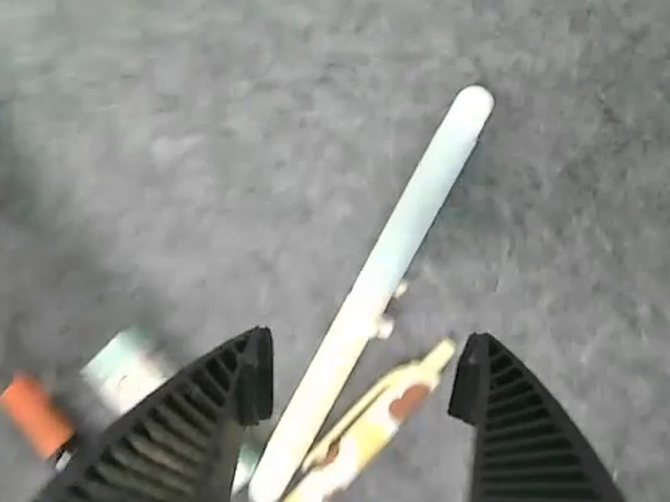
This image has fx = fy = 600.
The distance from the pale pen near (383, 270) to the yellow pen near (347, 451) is 2 inches.
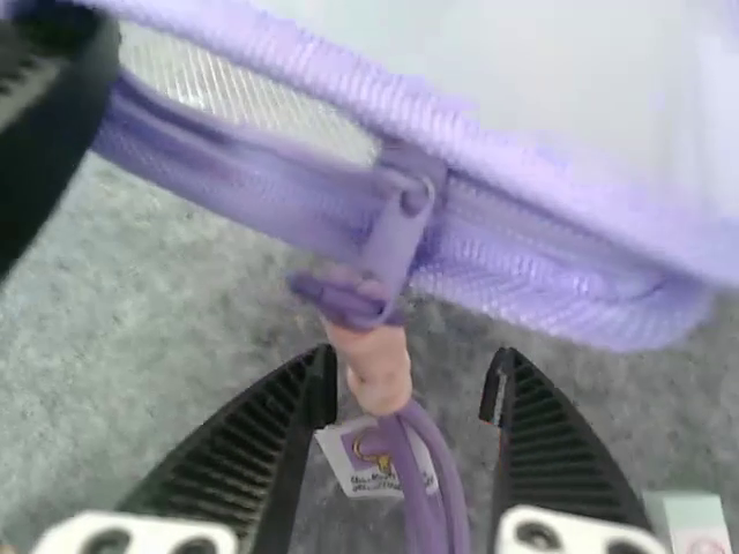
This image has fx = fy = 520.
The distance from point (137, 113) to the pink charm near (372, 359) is 3 inches.
